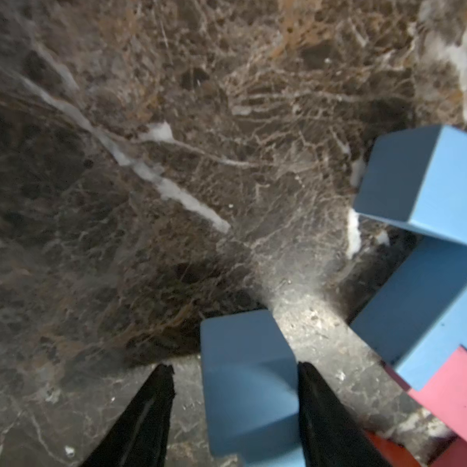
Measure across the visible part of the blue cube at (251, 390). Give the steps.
Physical size ≈ 2.8 cm
Opposite edges: (204, 395), (297, 387)
Apparent size = √((297 − 204)² + (395 − 387)²) = 93 px
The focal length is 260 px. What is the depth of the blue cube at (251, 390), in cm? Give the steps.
Distance = focal length × physical size / apparent size = 260 × 2.8 / 93 = 7.8 cm
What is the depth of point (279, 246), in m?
0.11
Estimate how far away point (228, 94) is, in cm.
9.5
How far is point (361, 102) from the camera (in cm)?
10.2
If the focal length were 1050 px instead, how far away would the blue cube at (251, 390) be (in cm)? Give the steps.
Distance = focal length × physical size / apparent size = 1050 × 2.8 / 93 = 31.6 cm
